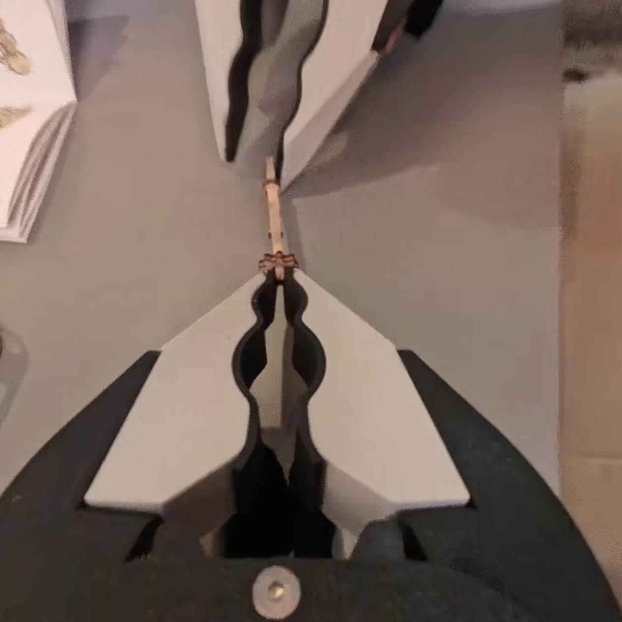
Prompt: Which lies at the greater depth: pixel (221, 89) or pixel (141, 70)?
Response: pixel (141, 70)

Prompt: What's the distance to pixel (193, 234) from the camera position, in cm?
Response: 18.4 cm

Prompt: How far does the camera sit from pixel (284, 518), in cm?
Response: 14.3 cm

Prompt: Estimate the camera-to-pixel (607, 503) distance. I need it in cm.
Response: 16.3 cm

